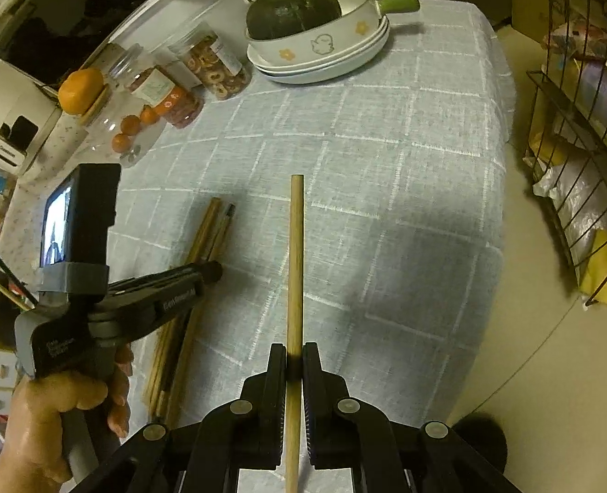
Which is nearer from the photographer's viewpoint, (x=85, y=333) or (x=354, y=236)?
(x=85, y=333)

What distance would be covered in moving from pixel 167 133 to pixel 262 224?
0.28 metres

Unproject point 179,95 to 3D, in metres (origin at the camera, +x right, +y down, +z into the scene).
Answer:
(-0.166, -0.213, 0.322)

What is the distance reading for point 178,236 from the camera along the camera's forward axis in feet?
0.95

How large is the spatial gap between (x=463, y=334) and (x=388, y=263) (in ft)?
0.24

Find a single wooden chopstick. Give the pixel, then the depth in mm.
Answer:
(295, 255), 132 mm

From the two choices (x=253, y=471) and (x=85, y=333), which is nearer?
(x=85, y=333)

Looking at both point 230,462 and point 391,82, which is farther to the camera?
point 391,82

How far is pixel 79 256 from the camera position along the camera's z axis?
0.11 metres

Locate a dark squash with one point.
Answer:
[293,14]

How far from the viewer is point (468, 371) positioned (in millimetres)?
149

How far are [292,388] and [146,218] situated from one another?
313 mm

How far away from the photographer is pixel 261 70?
28.5 cm

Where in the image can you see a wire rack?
(592,150)

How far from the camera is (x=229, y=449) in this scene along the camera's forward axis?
0.06 metres

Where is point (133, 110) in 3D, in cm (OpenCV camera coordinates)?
(-27.2, -23.4, 36.6)

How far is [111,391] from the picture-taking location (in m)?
0.12

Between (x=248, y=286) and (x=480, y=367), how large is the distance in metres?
0.36

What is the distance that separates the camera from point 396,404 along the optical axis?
0.16 m

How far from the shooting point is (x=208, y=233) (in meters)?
0.27
